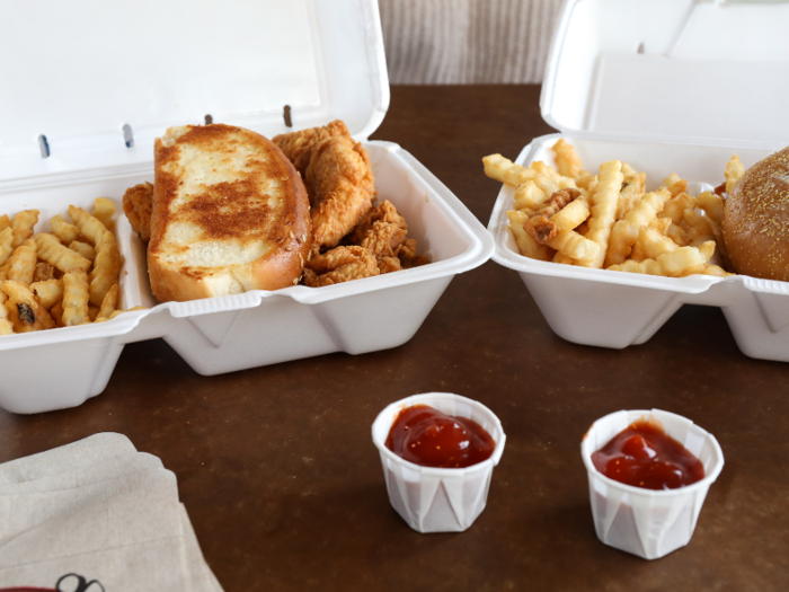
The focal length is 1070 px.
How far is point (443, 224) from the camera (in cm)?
61.6
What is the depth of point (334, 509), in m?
0.505
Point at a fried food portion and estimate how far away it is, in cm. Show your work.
Pixel: (338, 190)
Edges: (329, 247), (346, 137)
Size in pixels = sqrt((346 - 329)**2 + (247 - 137)**2) = 111 px
Physical size ~ 6.6 cm
Distance = focal length * physical size / size in pixels = 1070 * 6.6 / 111 = 63.6 cm
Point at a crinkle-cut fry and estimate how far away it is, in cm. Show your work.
Pixel: (603, 209)
Edges: (594, 267), (612, 160)
Size in pixels = sqrt((612 - 594)**2 + (267 - 160)**2) = 109 px
Physical size ~ 6.0 cm
Distance = focal length * physical size / size in pixels = 1070 * 6.0 / 109 = 58.9 cm
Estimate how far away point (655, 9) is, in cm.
78.8
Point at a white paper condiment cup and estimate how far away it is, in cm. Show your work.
Pixel: (648, 506)
Edges: (631, 553), (668, 413)
Size in pixels = sqrt((668 - 631)**2 + (553 - 413)**2) = 145 px
Physical size ~ 6.3 cm
Distance = focal length * physical size / size in pixels = 1070 * 6.3 / 145 = 46.5 cm
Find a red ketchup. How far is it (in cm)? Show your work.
Pixel: (648, 459)
Edges: (593, 453), (703, 469)
Size in pixels = sqrt((703 - 593)**2 + (469 - 453)**2) = 111 px
Physical size ~ 4.9 cm
Distance = focal length * physical size / size in pixels = 1070 * 4.9 / 111 = 47.2 cm
